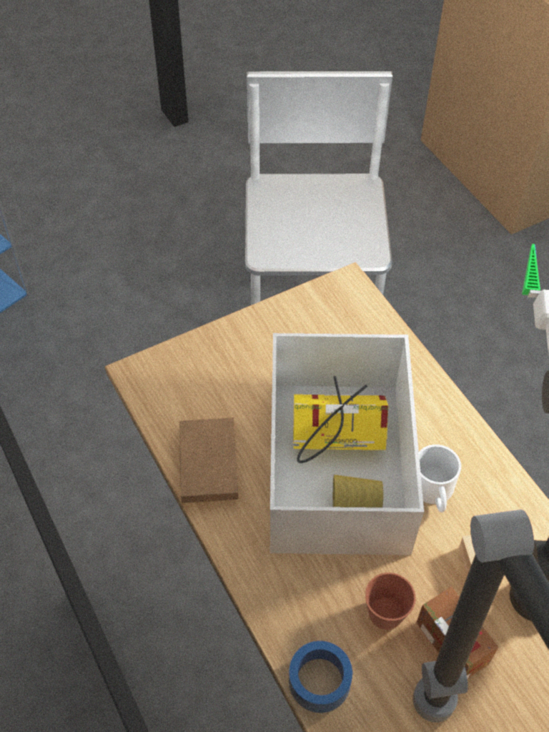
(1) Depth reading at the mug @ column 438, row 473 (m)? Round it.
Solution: 1.8 m
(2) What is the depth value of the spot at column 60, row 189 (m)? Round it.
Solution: 3.6 m
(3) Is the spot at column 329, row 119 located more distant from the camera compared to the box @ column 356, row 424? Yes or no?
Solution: yes
